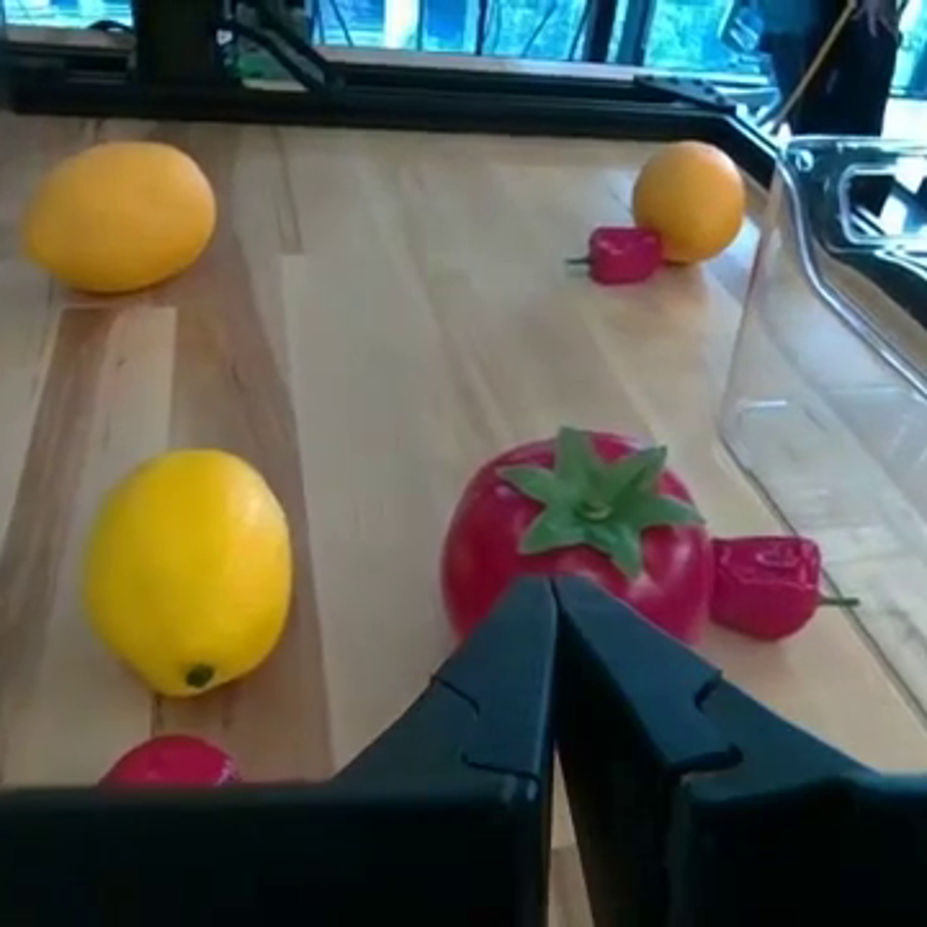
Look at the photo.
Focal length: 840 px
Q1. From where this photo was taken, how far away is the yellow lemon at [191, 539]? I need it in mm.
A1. approx. 199 mm

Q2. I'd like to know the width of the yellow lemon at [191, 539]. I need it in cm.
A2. approx. 4.9 cm

